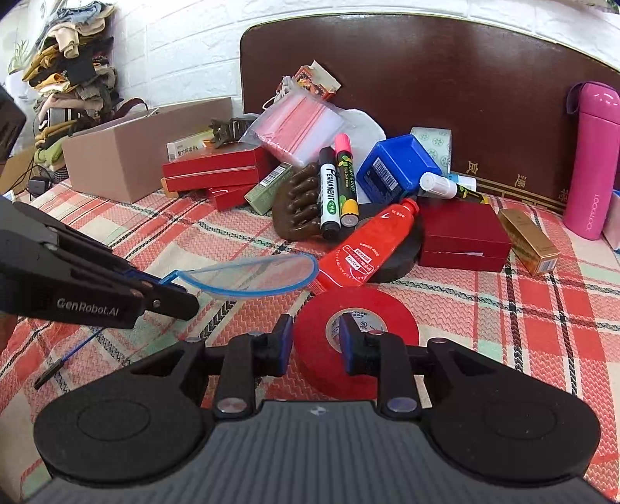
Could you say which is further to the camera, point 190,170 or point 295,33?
point 295,33

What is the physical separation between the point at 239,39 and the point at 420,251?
48.6 centimetres

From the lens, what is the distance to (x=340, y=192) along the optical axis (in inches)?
10.03

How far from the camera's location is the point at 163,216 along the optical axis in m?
0.32

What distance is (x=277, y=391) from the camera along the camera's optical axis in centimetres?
14.5

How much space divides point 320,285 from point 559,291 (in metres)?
0.22

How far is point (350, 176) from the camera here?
0.27 metres

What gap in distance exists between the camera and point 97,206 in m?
0.37

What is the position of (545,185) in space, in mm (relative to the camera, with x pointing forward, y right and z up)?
(309, 320, 93)

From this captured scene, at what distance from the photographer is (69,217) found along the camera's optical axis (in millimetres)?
344

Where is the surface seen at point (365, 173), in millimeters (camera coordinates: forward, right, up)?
(270, 45, 75)

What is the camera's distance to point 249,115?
1.279 ft

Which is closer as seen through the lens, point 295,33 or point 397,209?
point 397,209

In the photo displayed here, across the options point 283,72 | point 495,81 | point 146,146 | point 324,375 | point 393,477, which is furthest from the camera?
point 283,72

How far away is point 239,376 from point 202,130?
1.604 ft

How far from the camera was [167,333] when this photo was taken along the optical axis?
6.92 inches

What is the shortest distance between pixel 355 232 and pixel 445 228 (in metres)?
0.07

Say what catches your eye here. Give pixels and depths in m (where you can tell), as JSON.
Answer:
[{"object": "cardboard box", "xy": [128, 155], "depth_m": 0.331}, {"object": "red tube", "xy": [372, 248], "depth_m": 0.214}, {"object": "stacked red boxes", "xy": [213, 175], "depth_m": 0.322}, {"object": "plaid cloth", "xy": [523, 310], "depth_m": 0.184}, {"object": "net", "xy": [248, 277]}, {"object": "red tape roll", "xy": [397, 318], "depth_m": 0.146}]
